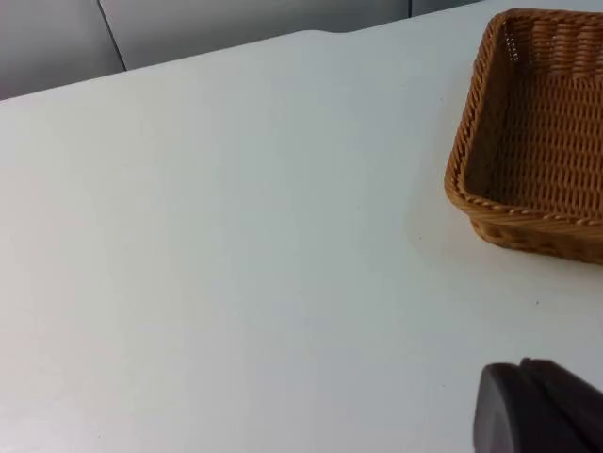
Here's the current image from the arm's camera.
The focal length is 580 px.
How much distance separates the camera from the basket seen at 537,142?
57.0 centimetres
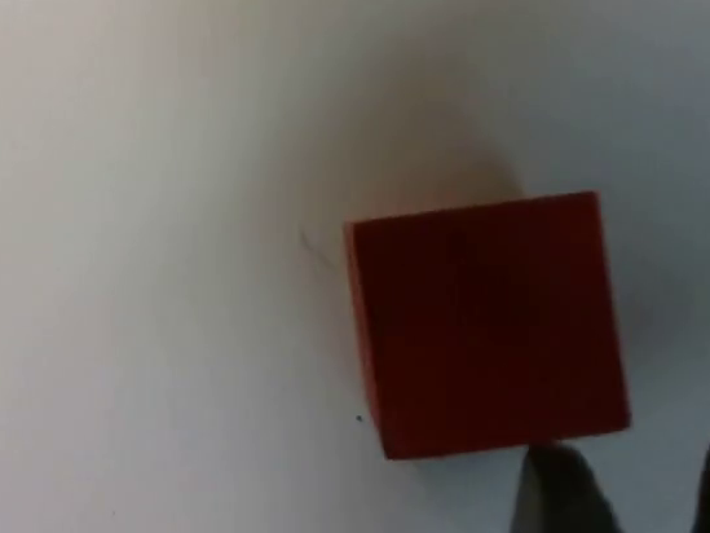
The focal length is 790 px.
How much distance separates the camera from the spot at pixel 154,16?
19.3 centimetres
